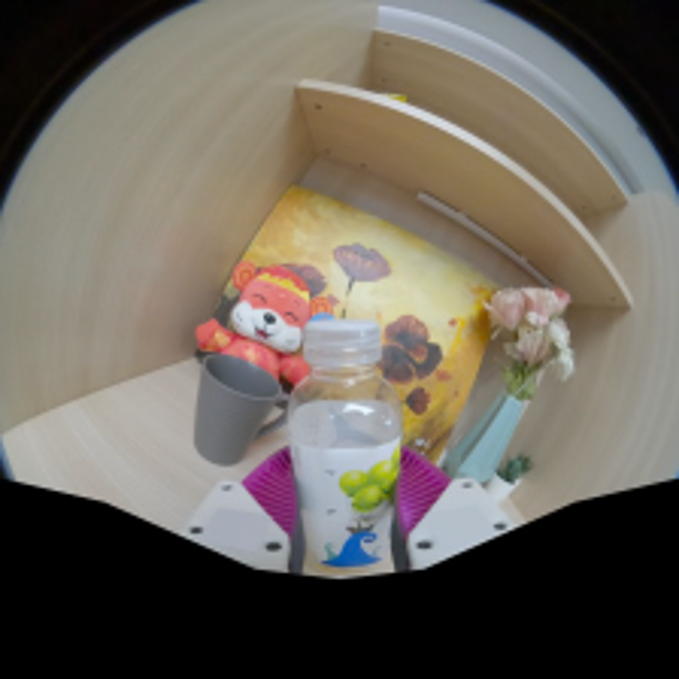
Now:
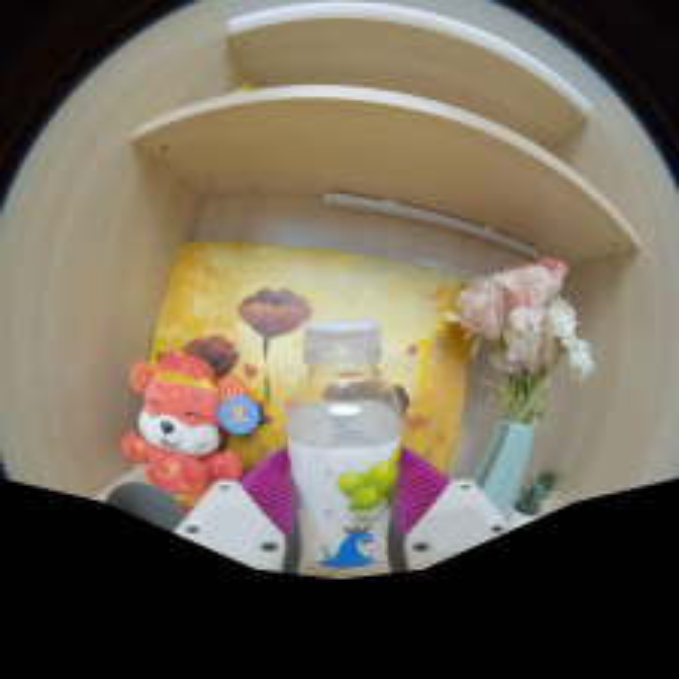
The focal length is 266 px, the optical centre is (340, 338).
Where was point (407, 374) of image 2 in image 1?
[445, 338]
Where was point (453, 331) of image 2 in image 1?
[482, 319]
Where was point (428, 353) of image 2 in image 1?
[462, 328]
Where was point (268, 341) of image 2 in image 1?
[353, 282]
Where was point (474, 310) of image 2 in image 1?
[504, 304]
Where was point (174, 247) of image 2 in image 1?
[285, 185]
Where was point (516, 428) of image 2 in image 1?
[512, 401]
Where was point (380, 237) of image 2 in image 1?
[447, 237]
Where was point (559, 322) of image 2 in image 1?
[556, 333]
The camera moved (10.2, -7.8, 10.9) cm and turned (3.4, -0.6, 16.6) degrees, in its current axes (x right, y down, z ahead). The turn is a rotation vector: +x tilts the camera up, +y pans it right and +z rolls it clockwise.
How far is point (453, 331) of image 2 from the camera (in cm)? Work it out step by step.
In image 1: (482, 319)
Lens distortion: too large to triangulate
Depth ≈ 36.5 cm
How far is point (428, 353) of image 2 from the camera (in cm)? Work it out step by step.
In image 1: (462, 328)
Lens distortion: too large to triangulate
Depth ≈ 36.0 cm
